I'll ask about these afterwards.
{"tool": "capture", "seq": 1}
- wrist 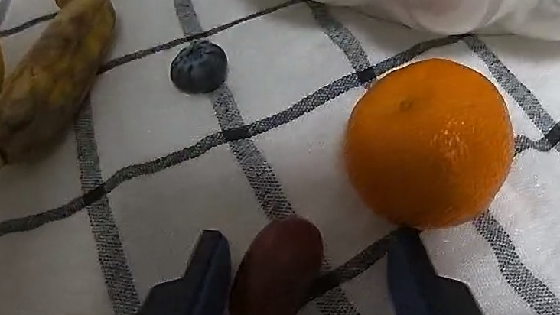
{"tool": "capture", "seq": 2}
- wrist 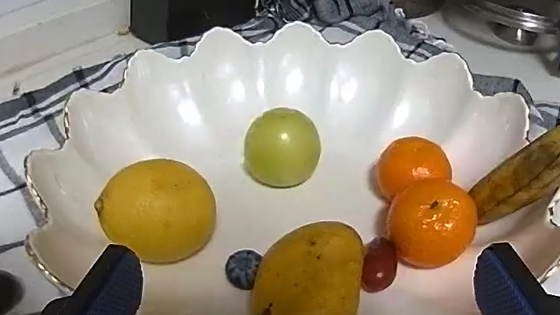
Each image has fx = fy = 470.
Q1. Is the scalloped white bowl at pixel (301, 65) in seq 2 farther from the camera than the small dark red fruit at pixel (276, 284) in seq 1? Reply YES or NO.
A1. YES.

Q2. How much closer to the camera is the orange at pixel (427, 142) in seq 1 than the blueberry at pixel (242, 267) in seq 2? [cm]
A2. 11.6 cm.

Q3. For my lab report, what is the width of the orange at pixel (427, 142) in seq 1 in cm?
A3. 4.4 cm.

